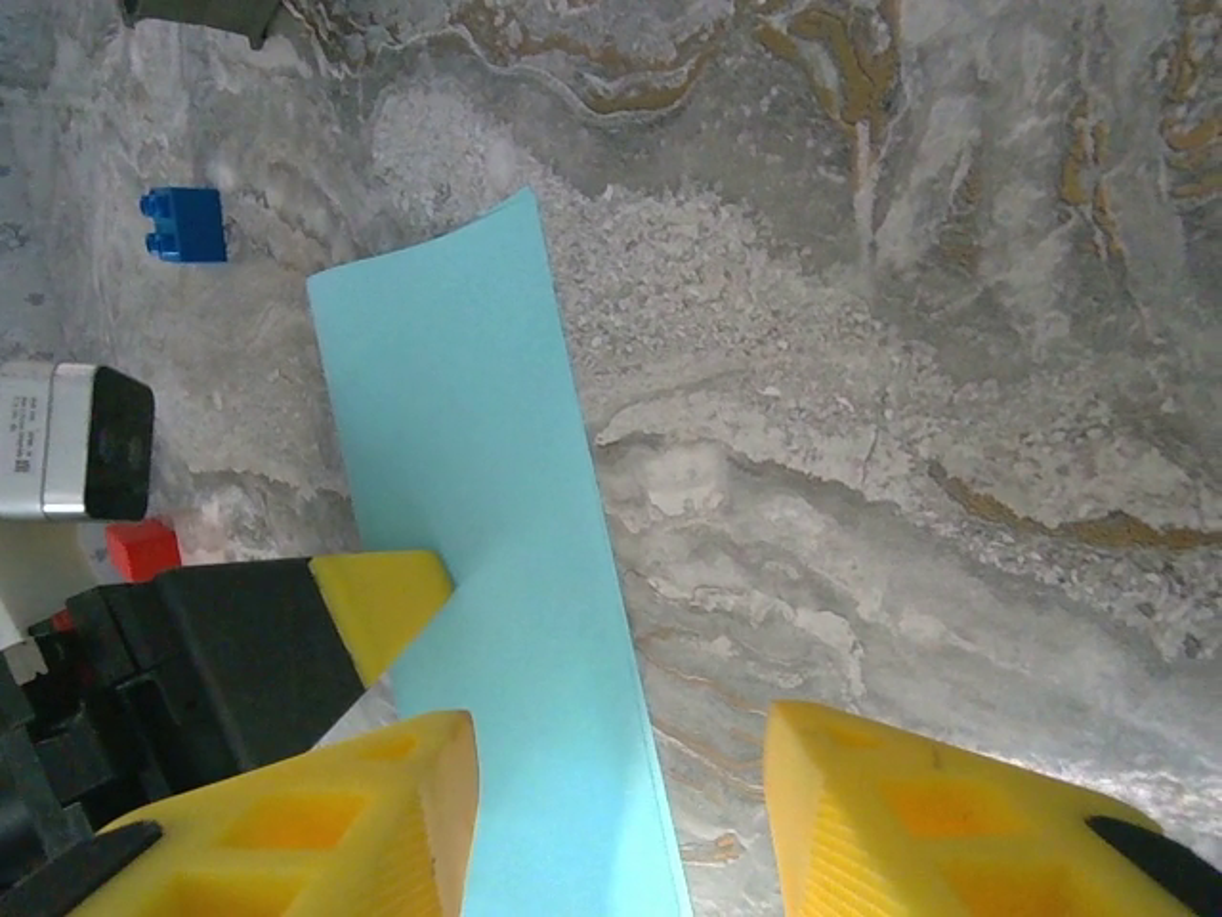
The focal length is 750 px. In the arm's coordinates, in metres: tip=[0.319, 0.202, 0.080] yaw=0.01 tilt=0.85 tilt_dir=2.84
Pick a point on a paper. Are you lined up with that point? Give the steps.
Paper: pixel (455, 405)
Spot straight below the gripper: (875, 599)
Error right in the picture ≈ -0.133 m
Error up in the picture ≈ 0.024 m
Picture right, in the arm's axes = (cos(yaw), sin(yaw)) = (cos(0.01), sin(0.01)) = (1.000, 0.010)
Picture up, in the arm's axes = (-sin(yaw), cos(yaw)) = (-0.010, 1.000)
Move = error right × picture right + error up × picture up = -0.133 × (1.000, 0.010) + 0.024 × (-0.010, 1.000) = (-0.133, 0.023) m
Goal = tip + move = (0.319, 0.202) + (-0.133, 0.023) = (0.186, 0.225) m
Distance to move = √((-0.133)² + 0.023²) = 0.135 m
Lined up (within 0.02 m)? 0.135 ≥ 0.02, so no
